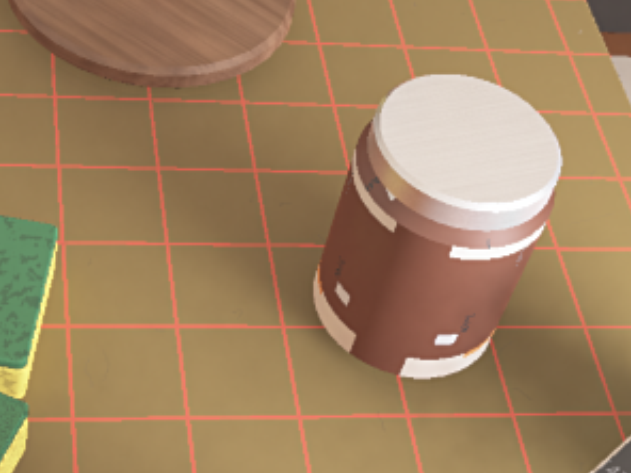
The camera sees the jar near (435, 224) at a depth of 21.9 inches.
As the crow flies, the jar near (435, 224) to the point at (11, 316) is 6.8 inches.
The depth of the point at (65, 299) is 24.2 inches.
